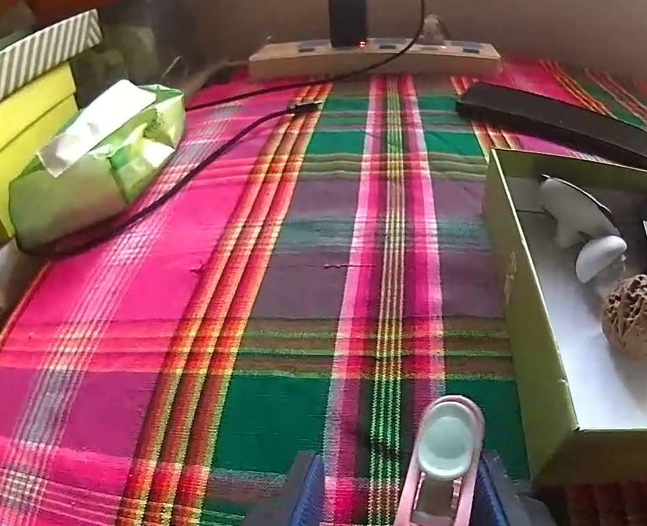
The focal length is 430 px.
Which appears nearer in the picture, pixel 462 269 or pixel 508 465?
pixel 508 465

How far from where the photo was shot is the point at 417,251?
0.188 meters

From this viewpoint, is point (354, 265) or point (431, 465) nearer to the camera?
point (431, 465)

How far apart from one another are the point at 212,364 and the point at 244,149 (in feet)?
0.581

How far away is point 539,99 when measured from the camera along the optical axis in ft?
1.028

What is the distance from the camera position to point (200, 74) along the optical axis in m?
0.500

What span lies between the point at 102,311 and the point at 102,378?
4.0 centimetres

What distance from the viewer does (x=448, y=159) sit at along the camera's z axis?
0.251 meters

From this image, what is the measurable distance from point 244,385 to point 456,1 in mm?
542

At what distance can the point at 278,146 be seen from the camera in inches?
11.18

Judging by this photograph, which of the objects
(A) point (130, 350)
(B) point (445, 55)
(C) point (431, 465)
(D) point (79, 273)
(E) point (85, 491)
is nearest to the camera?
(C) point (431, 465)

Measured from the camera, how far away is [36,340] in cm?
18.0

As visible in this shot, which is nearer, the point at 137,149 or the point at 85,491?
the point at 85,491

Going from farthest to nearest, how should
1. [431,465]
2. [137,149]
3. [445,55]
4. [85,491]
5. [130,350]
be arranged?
[445,55], [137,149], [130,350], [85,491], [431,465]

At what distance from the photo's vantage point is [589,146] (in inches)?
10.28

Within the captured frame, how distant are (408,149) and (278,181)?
0.270ft

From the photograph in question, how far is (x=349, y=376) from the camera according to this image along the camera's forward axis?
14.4 centimetres

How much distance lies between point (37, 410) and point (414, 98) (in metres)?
0.336

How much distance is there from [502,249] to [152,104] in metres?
0.268

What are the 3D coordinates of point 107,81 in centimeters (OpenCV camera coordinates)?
(-25.3, -21.8, 42.5)

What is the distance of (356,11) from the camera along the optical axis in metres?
0.392

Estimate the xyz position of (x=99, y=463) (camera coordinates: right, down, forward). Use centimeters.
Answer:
(-8.3, 6.5, 12.8)

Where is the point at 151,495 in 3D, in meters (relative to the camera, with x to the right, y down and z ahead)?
(-0.059, 0.071, 0.118)
